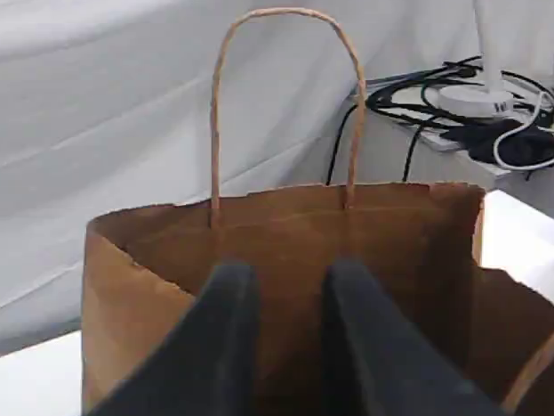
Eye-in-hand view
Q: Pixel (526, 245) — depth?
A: I'd say 0.89 metres.
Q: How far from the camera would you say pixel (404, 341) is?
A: The depth is 0.09 metres.
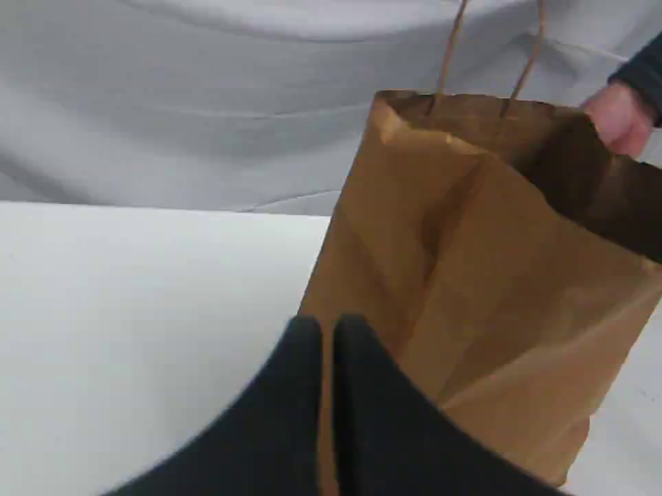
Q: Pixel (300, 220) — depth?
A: I'd say 0.80 metres.
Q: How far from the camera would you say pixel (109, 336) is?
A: The depth is 0.52 metres.
